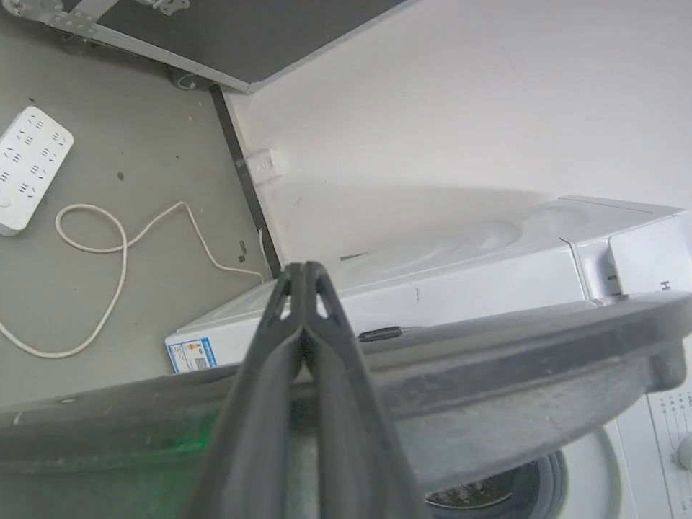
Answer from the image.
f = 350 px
Q1. Find the distance between point 216,101 and the camera. (Unit: cm) Just the number.
A1. 119.5

Q2. I need to know: is point 420,105 nearer the camera than the power strip @ 14,170 is?
A2. no

Q3. Give me the direct distance from the plain white wall @ 460,94 to point 622,82. (Unit: cm) Just the number.
A3. 37.4

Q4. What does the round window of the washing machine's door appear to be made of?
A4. Glass or clear plastic.

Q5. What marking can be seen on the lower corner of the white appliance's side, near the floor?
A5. There is a blue and white label with some printing on it.

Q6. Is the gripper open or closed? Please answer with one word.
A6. Closed

Q7. Estimate how far from the lens the plain white wall @ 460,94 is. (Unit: cm) Just the number.
A7. 98.8

